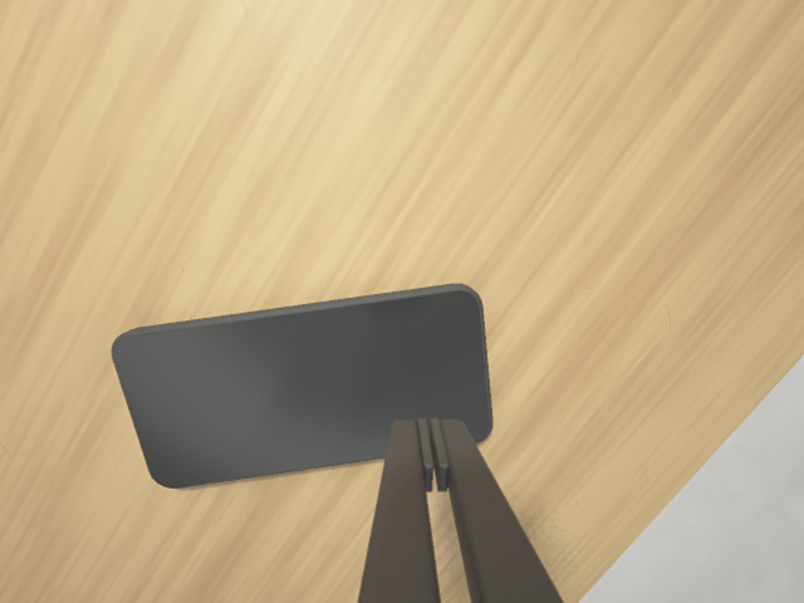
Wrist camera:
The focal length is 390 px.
So is the point at (700, 303) left of the fingers, or right of them? Right.
The point at (682, 377) - right of the hand or not? Yes.
how far is the hand from the phone at the finger tips
No need to be exact. Around 81 mm.
Q: lateral offset of the point at (765, 59) from the end effector's fingertips. No need to be exact. Right by 134 mm.
